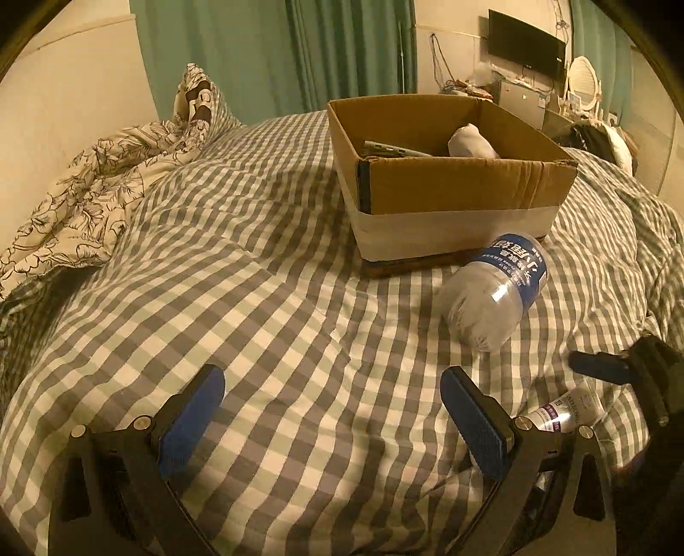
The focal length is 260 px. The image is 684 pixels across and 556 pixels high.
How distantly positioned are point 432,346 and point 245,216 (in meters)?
0.219

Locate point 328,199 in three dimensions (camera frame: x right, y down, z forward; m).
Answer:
(-0.004, -0.104, 0.280)

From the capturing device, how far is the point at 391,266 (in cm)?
21.9

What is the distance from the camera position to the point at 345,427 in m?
0.127

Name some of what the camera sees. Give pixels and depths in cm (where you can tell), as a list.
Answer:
- blue label (529, 269): 14.6 cm
- pillow (201, 99): 35.4 cm
- checked bedspread (274, 300): 15.7 cm
- floral duvet (86, 193)
- wall TV (526, 45)
- cardboard box (466, 188): 15.2 cm

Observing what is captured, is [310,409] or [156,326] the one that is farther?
[310,409]

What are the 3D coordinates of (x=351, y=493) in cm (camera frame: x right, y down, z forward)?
(0.9, 9.3, 9.6)

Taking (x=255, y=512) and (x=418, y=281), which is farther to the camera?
(x=418, y=281)

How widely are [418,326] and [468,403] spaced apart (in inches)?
4.33

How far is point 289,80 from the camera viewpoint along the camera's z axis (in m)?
1.400

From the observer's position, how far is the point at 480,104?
24.3cm

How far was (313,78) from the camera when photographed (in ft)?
5.165

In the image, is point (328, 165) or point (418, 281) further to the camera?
point (328, 165)

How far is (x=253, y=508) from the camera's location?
0.074 metres

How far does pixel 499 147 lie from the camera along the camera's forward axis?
0.246 meters

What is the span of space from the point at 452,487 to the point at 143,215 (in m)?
0.434

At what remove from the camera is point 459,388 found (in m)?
0.088

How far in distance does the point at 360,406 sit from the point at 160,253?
0.179 metres
